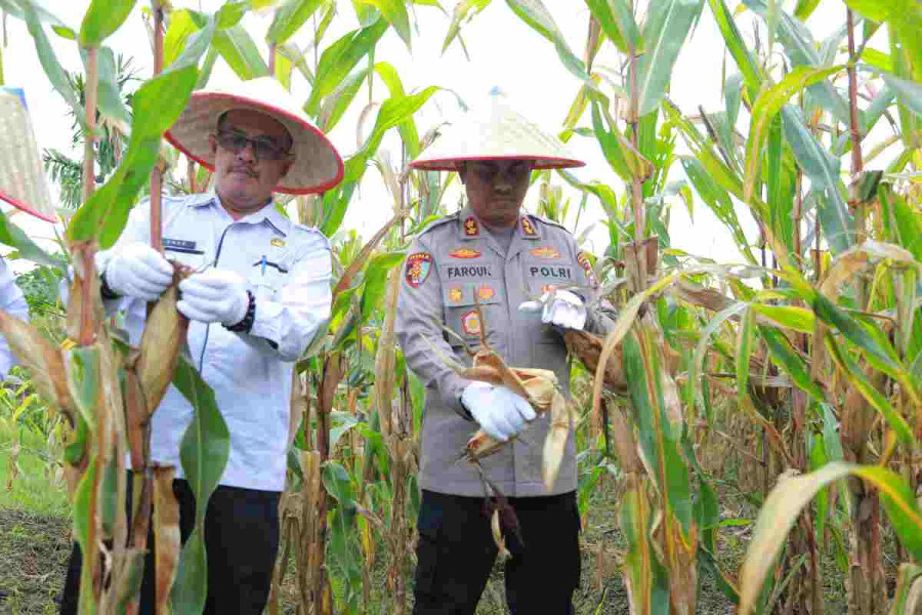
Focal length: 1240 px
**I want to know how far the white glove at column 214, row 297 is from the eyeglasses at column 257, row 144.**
around 56.6 cm

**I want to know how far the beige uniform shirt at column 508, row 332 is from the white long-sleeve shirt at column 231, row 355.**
around 73.4 cm

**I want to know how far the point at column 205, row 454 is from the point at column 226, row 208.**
around 78.2 cm

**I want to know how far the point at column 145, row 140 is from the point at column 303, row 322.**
around 65.9 cm

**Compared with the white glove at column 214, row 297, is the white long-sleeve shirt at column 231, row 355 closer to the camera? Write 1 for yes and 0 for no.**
0

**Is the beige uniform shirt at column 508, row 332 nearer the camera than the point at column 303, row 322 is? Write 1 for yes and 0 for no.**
0

